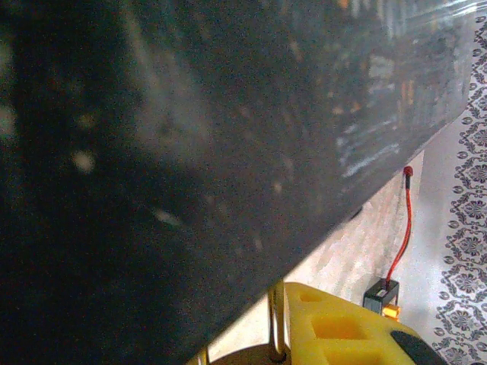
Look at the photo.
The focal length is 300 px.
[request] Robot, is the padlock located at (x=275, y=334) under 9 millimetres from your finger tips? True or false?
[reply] False.
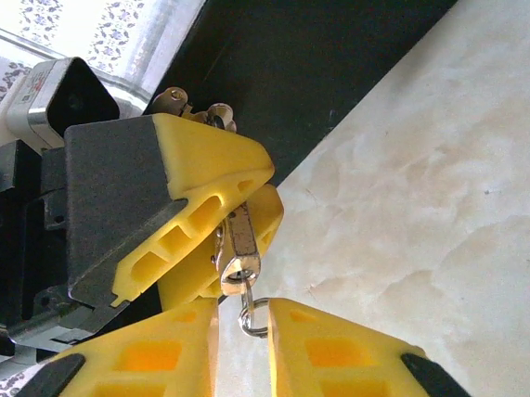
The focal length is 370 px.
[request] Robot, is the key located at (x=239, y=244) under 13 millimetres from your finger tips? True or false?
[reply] False.
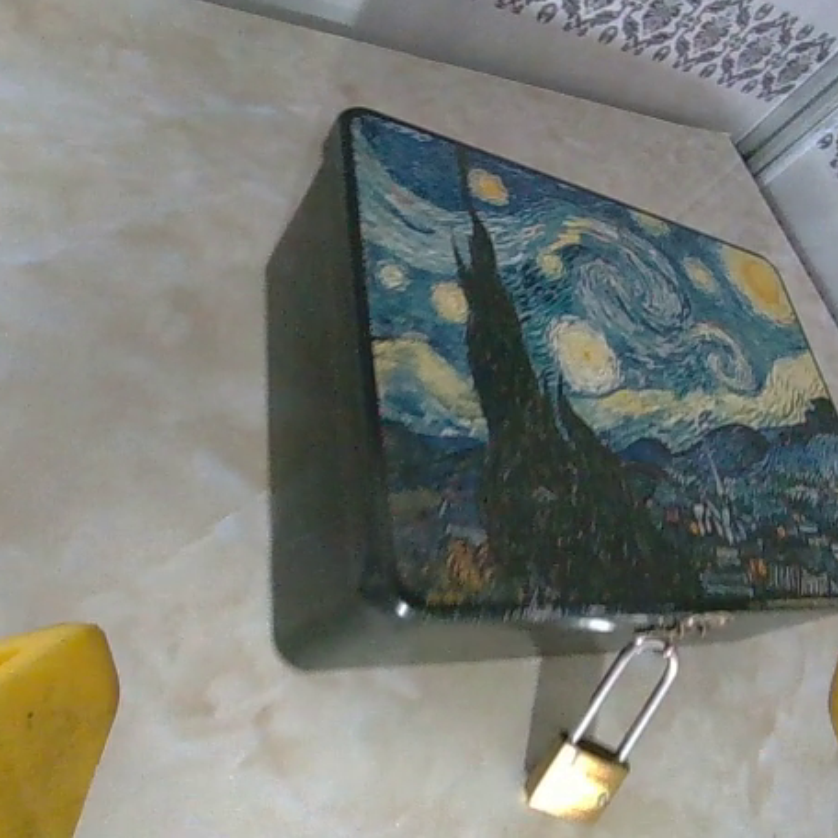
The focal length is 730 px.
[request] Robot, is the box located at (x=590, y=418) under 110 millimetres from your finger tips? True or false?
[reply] False.
